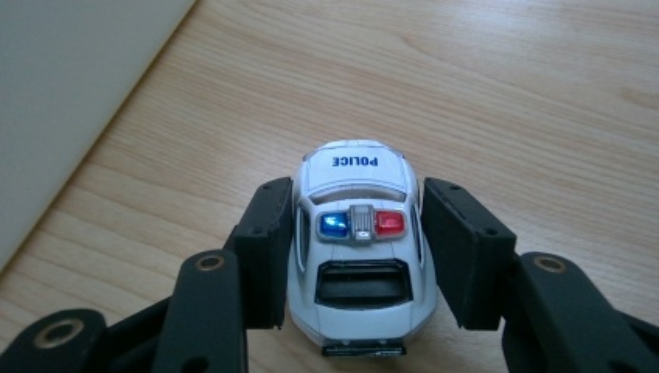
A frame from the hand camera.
is the white toy police car at <356, 233> behind point <515, 114> depth-wise

no

Report the depth difference of point <19, 292> with respect to point <278, 313>. Use mm.

43

What is the direct line distance between the white toy police car at <356, 233> and point <636, 272>? Use mm.

99

